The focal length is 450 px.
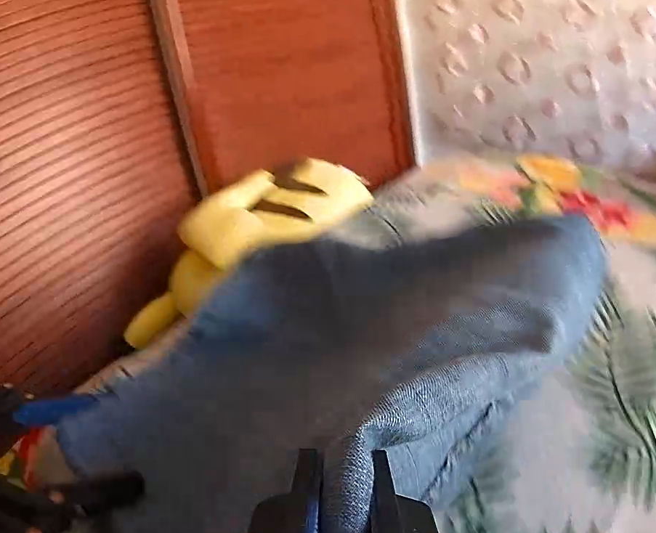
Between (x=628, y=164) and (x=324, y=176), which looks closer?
(x=324, y=176)

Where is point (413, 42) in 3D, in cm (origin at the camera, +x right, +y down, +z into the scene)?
(41.6, -115.4, 208.1)

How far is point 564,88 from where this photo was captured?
171.9cm

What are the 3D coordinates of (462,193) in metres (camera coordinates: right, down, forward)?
(0.349, -0.201, 1.156)

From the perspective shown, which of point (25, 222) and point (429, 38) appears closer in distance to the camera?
point (25, 222)

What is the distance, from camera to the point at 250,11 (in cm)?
84.2

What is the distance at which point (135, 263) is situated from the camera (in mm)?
804

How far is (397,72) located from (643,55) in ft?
3.721

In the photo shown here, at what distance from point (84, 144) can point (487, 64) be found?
1828mm

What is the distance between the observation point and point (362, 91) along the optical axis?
1.176 metres

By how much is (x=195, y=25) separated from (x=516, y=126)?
5.455 feet

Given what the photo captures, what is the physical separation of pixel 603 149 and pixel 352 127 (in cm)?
128.6

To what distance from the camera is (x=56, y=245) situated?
0.677m

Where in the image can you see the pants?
(381, 334)

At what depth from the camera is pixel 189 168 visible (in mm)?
858

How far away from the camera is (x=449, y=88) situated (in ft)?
6.866

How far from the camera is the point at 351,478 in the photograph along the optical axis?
10.8 centimetres

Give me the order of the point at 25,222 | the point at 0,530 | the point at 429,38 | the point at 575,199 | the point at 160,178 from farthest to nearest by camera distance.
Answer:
1. the point at 429,38
2. the point at 575,199
3. the point at 160,178
4. the point at 25,222
5. the point at 0,530
